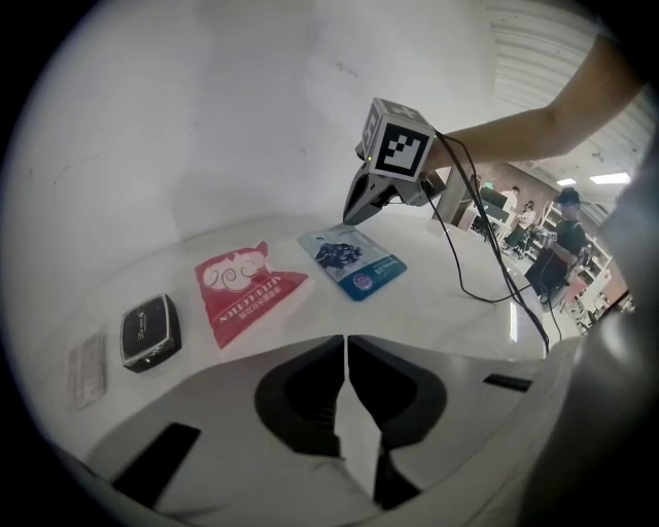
Q: From this vantage point, how far off is the spot at pixel (471, 268)? Use cm. Digits only.
A: 25.0
Q: What's the distance from my viewpoint to the red sachet seen at (242, 288)? Use cm. Digits only.
A: 12.7
Q: Give me the depth of the spot at pixel (253, 232). Use cm. Digits only.
A: 24.1
